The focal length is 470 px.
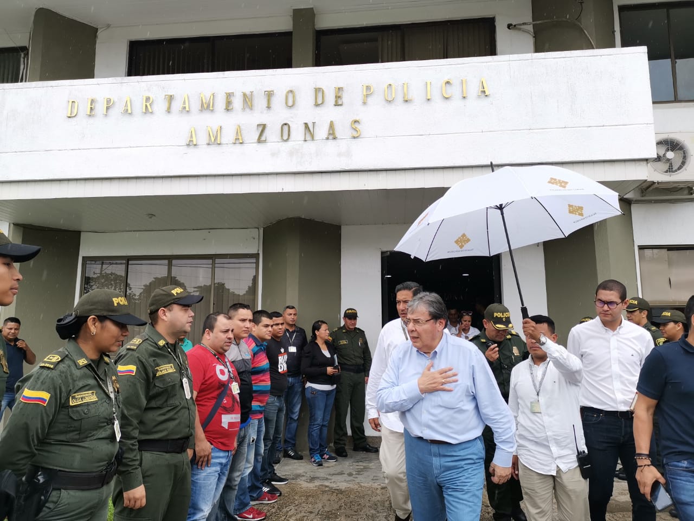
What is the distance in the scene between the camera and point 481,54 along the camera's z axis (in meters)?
8.14

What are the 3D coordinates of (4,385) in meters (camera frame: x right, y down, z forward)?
(-1.72, 0.62, 2.37)

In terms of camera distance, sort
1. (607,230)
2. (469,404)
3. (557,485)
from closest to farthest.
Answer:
(469,404) → (557,485) → (607,230)

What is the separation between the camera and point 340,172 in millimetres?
6582

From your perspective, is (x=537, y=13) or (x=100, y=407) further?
(x=537, y=13)

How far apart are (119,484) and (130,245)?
6.85m

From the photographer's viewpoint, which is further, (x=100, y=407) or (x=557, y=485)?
(x=557, y=485)

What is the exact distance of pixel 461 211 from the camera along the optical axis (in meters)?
3.25

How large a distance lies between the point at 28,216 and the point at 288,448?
5825 millimetres

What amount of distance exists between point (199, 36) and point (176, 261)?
425cm

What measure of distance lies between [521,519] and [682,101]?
685 centimetres

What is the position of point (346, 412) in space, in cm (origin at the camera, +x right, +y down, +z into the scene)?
(0, 234, 730)

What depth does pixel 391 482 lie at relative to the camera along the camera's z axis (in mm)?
4012

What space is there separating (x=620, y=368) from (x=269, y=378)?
318 cm

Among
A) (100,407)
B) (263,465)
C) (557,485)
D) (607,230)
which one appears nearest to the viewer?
(100,407)

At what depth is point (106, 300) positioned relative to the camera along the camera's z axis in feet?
8.30

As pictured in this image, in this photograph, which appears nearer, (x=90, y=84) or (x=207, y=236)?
(x=90, y=84)

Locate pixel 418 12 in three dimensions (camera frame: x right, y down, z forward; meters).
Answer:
(1.25, -4.33, 8.27)

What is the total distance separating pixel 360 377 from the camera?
7.44m

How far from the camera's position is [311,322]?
7785mm

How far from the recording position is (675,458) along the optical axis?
8.54 feet

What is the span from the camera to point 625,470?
3729 mm

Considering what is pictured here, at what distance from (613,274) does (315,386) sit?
15.3ft
